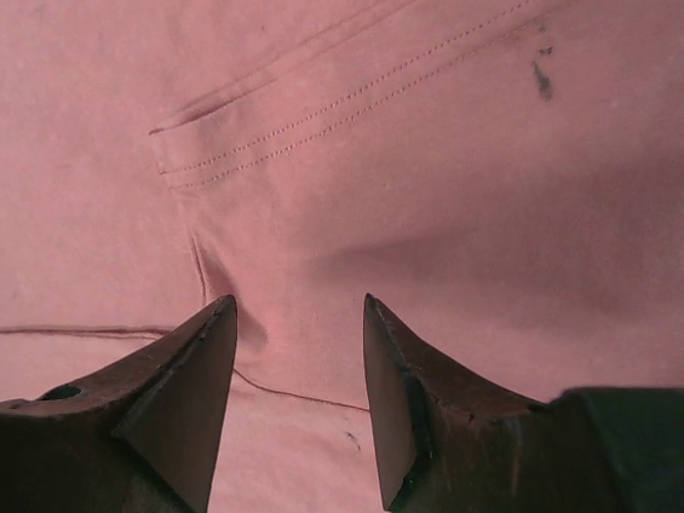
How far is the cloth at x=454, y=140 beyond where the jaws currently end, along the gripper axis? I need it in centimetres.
About 4.6 cm.
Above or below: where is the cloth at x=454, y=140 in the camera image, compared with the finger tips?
In the camera image, the cloth at x=454, y=140 is above the finger tips.
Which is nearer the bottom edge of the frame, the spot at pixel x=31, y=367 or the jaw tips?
The spot at pixel x=31, y=367 is closer to the bottom edge than the jaw tips.
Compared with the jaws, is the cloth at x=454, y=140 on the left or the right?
Pretty sure it's right.
